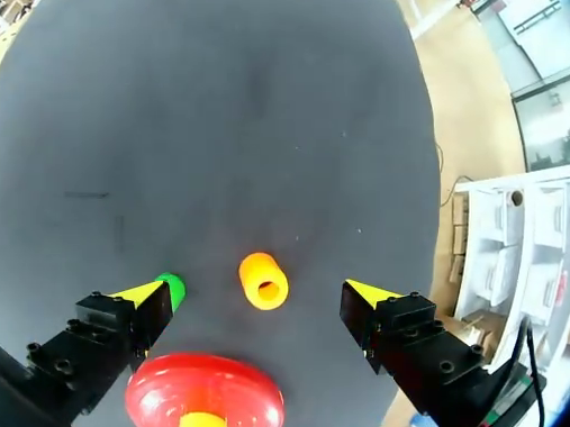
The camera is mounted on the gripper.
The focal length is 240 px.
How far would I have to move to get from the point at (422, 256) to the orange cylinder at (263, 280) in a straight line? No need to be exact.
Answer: 18 cm.
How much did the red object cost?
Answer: The photo can't tell us what it cost.
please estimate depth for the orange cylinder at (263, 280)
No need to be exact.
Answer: 14 cm.
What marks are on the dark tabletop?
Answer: It has a few faint dark streaks and some tiny pale specks.
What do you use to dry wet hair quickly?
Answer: A hair dryer
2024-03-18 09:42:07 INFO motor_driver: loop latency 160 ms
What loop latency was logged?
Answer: The logged loop latency was 160 ms.
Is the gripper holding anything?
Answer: No clear grip is visible; the jaws are open, though a green object sits right beside the left one.
